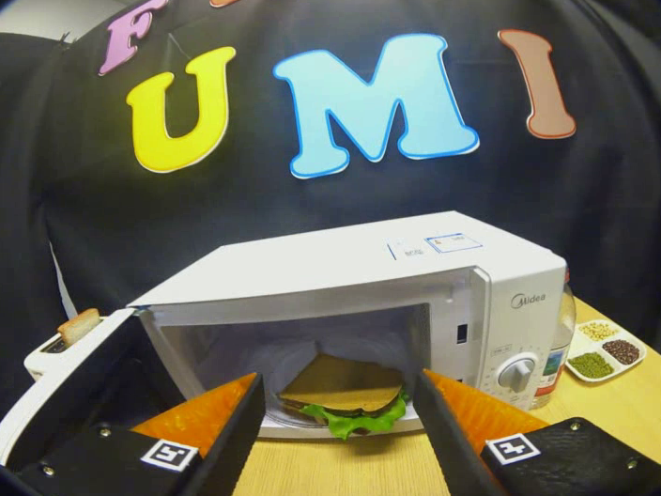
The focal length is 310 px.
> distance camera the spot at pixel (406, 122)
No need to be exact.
Relative to the camera, the spot at pixel (406, 122) sits at a depth of 20 in.
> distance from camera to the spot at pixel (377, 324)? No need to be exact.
The spot at pixel (377, 324) has a depth from the camera of 18 in.
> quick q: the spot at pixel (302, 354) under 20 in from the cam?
yep
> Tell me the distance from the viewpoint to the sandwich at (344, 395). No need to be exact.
The distance between the lens and the sandwich at (344, 395) is 12 in.
